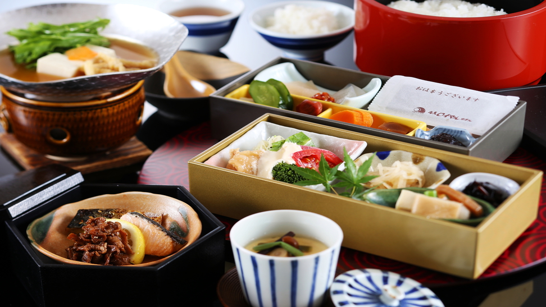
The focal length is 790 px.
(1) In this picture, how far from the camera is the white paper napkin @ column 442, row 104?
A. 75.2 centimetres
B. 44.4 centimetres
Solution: A.
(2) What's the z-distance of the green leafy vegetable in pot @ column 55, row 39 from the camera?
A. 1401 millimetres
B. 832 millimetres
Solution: B.
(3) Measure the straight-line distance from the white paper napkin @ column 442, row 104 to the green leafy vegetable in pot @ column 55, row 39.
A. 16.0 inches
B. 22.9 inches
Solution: A.
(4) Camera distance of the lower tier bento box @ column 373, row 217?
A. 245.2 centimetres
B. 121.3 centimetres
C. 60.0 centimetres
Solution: C.
